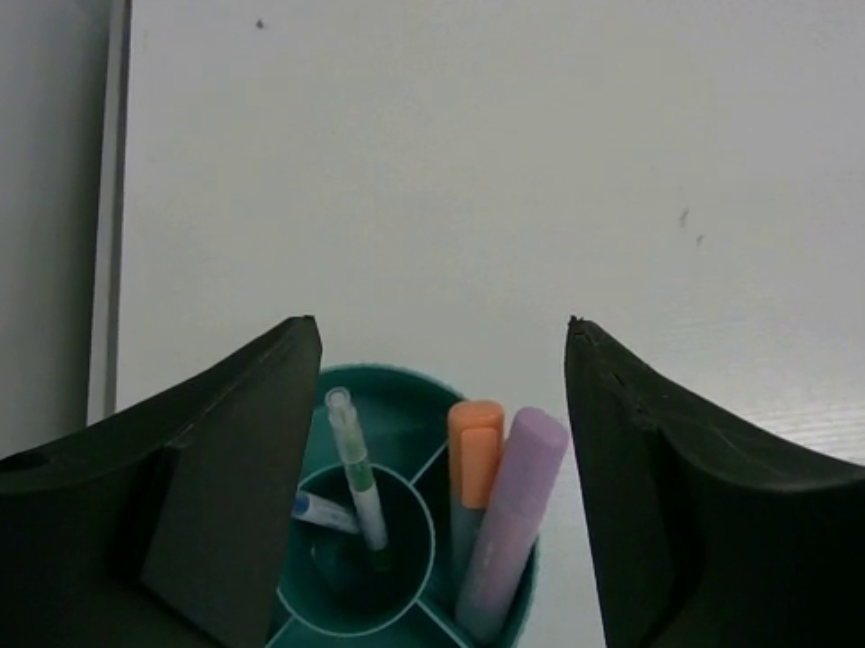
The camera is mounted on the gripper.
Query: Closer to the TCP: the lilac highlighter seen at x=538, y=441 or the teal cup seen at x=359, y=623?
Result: the lilac highlighter
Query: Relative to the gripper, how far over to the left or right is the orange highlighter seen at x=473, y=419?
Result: 1.0 centimetres to the right
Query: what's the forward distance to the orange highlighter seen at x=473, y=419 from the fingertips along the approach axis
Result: 4.8 centimetres
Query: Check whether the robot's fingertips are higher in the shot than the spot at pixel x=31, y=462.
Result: yes
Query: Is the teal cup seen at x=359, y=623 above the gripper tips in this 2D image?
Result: no
